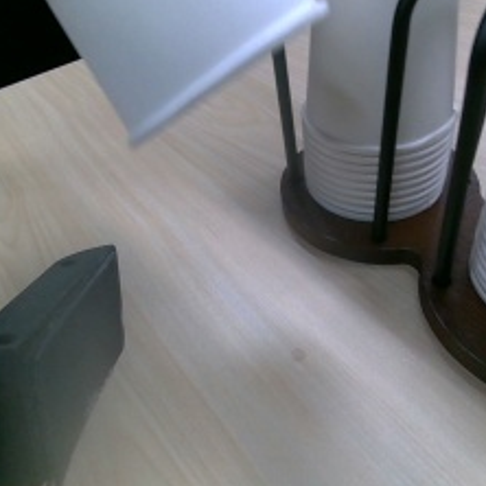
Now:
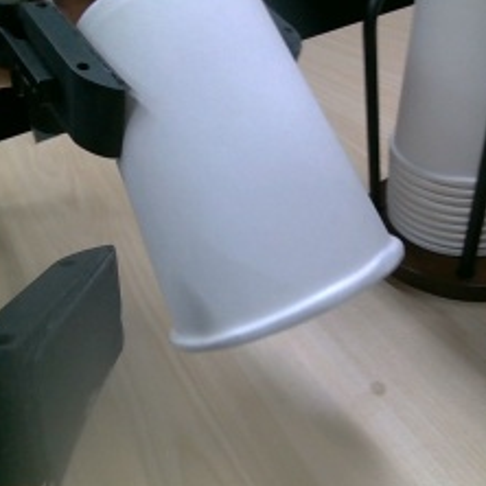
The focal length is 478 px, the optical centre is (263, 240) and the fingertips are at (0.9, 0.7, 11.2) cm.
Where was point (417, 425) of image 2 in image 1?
[334, 387]
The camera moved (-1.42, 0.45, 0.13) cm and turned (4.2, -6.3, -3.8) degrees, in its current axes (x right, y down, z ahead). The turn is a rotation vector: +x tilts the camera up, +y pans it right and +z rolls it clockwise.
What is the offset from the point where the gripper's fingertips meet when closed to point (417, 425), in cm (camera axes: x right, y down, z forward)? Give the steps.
Same point in image 1: (334, 387)
Lens distortion: small
With the camera's turn undone = (334, 387) rotated by (-4.2, 6.3, 3.8) degrees = (380, 437)
Disparity in x = 380 - 417 = -37 px
Pixels from centre = 380 - 263 = 117 px
Depth = (focal length * move right - pixels from centre * move ahead) / disparity = (478 * (-1.42) - 117 * 0.13) / (-37) = (-678.76 - 15.21) / (-37) = -693.97 / (-37) = 18.8 cm
Right of the camera = (x - centre x) * depth / focal length = (417 - 263) * 18.8 / 478 = 6.1 cm
Down from the camera = (y - centre y) * depth / focal length = (425 - 240) * 18.8 / 478 = 7.3 cm
From the fingertips = (right, down, depth) - fingertips = (6.1, 7.3, 18.8) - (0.9, 0.7, 11.2) = (5.2, 6.6, 7.6) cm
Between the fingers? no
